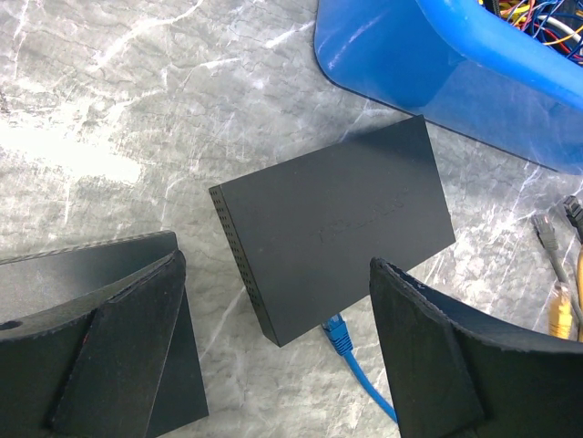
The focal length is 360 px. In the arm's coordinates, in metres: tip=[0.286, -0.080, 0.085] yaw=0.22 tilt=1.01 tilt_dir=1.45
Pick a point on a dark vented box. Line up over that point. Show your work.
Dark vented box: at (306, 221)
Where the gripper would land: (223, 254)
Offset right in the picture: about 0.042 m
Offset up in the picture: about 0.021 m
Picture right, in the arm's axes = (cos(yaw), sin(yaw)) = (cos(0.22), sin(0.22)) = (0.976, 0.218)
Picture up, in the arm's axes = (-sin(yaw), cos(yaw)) = (-0.218, 0.976)
Move = offset right * picture right + offset up * picture up = 0.042 * (0.976, 0.218) + 0.021 * (-0.218, 0.976) = (0.036, 0.030) m
Target = tip + move = (0.286, -0.080) + (0.036, 0.030) = (0.322, -0.050) m
Distance to move = sqrt(0.036^2 + 0.030^2) = 0.047 m
Lined up before moving (within 0.02 m)? 0.047 >= 0.02, so no
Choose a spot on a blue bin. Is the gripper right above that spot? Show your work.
Blue bin: at (442, 59)
Where the gripper would land: (223, 254)
Offset right in the picture: about 0.075 m
Offset up in the picture: about 0.097 m
Picture right, in the arm's axes = (cos(yaw), sin(yaw)) = (cos(0.22), sin(0.22)) = (0.976, 0.218)
Picture up, in the arm's axes = (-sin(yaw), cos(yaw)) = (-0.218, 0.976)
Move = offset right * picture right + offset up * picture up = 0.075 * (0.976, 0.218) + 0.097 * (-0.218, 0.976) = (0.052, 0.111) m
Target = tip + move = (0.286, -0.080) + (0.052, 0.111) = (0.338, 0.031) m
Distance to move = sqrt(0.052^2 + 0.111^2) = 0.123 m
Lined up (within 0.02 m)? 0.123 >= 0.02, so no
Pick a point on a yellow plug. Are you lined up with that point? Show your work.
Yellow plug: at (559, 312)
Where the gripper would land: (223, 254)
Offset right in the picture: about 0.371 m
Offset up in the picture: about -0.065 m
Picture right, in the arm's axes = (cos(yaw), sin(yaw)) = (cos(0.22), sin(0.22)) = (0.976, 0.218)
Picture up, in the arm's axes = (-sin(yaw), cos(yaw)) = (-0.218, 0.976)
Move = offset right * picture right + offset up * picture up = 0.371 * (0.976, 0.218) + (-0.065) * (-0.218, 0.976) = (0.376, 0.017) m
Target = tip + move = (0.286, -0.080) + (0.376, 0.017) = (0.662, -0.063) m
Distance to move = sqrt(0.376^2 + 0.017^2) = 0.376 m
Lined up (within 0.02 m)? 0.376 >= 0.02, so no
